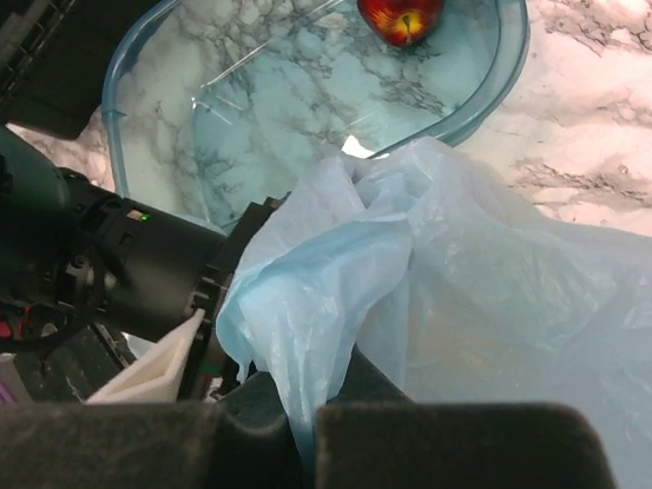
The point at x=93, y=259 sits 17.9 centimetres from the camera.
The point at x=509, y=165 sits 35.3 centimetres from the camera.
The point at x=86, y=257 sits 17.9 centimetres from the camera.
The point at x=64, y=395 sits 54.0 centimetres from the camera.
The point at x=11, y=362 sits 59.5 centimetres from the camera.
